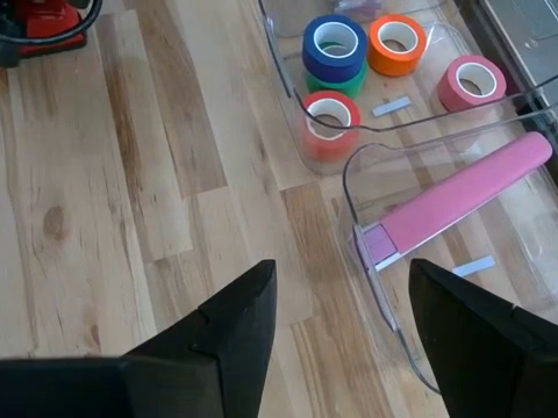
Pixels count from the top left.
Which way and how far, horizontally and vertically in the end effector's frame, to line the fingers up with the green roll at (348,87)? Right: 2.6cm, up: 3.7cm.
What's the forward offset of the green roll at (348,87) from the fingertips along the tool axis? 29.7cm.
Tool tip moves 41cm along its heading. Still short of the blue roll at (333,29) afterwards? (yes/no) No.
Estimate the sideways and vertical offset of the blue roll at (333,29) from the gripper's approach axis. Right: 1.0cm, up: 9.0cm.
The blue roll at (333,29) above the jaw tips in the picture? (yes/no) Yes.
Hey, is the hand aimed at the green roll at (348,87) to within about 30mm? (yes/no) No.
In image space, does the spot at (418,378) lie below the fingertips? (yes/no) Yes.
